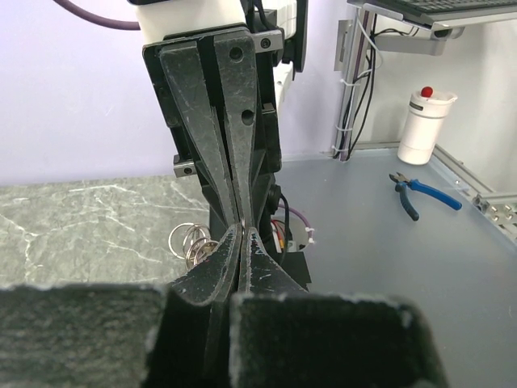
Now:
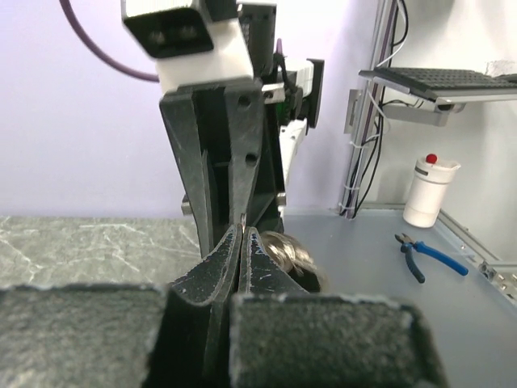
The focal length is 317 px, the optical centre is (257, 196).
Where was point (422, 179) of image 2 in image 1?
[416, 115]
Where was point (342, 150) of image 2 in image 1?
[332, 90]
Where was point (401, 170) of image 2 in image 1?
[395, 107]
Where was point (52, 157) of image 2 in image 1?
[27, 121]
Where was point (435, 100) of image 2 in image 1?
[430, 26]
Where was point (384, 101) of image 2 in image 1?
[376, 31]
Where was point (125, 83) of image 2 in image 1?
[92, 32]
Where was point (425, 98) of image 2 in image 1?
[420, 24]
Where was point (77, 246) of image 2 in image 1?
[70, 211]
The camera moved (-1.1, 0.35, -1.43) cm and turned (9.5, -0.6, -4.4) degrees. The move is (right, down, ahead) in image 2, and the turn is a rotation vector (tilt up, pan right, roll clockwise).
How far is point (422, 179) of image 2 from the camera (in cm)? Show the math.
In image 1: (416, 115)
Lens distortion: small
With the camera's turn undone = (416, 115) rotated by (-9.5, 0.6, 4.4) degrees = (420, 181)
Parallax in x = 420 − 422 = -2 px, too small to triangulate
Depth by eye ≈ 73.5 cm
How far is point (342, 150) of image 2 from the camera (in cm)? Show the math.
In image 1: (332, 90)
Lens distortion: small
With the camera's turn undone = (332, 90) rotated by (-9.5, 0.6, 4.4) degrees = (338, 151)
Parallax in x = 338 − 342 = -4 px, too small to triangulate
Depth by eye ≈ 78.4 cm
